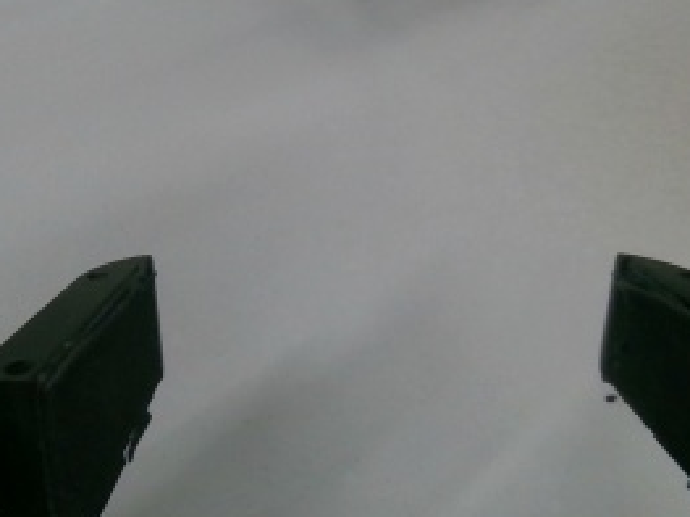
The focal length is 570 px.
How far into the scene is the point at (476,174), counting from the camera?
Answer:
190 millimeters
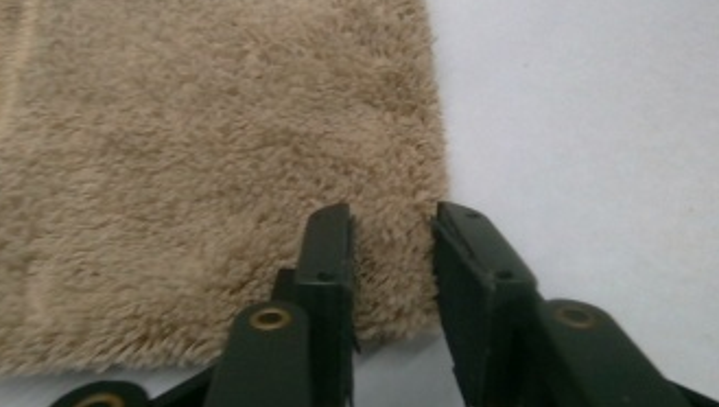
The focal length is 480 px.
How far into the scene is the point at (125,270), counting from the camera?
Answer:
93 millimeters
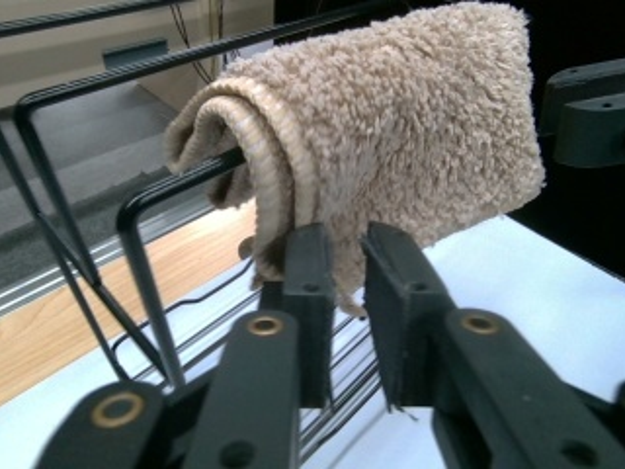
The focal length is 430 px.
How far into the scene is the point at (290,65), counting from the camera?
Answer:
100 millimeters
